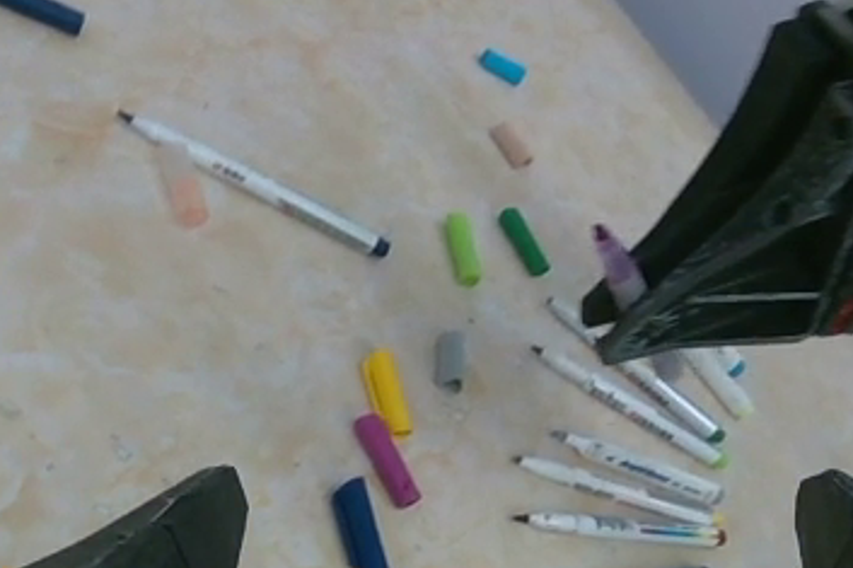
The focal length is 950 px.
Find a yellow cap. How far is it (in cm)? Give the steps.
Position in the image: (378, 371)
Opposite edges: (375, 353), (397, 437)
Span in pixels = √((397 − 375)² + (437 − 353)²) = 87 px
Physical span ≈ 4.0 cm
Distance from the camera = focal length × physical span ÷ span in pixels = 950 × 4.0 ÷ 87 = 43.7 cm
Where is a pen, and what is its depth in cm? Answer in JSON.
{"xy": [233, 172], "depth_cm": 43.3}
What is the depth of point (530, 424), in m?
0.470
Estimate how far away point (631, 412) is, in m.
0.514
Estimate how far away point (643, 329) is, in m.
0.331
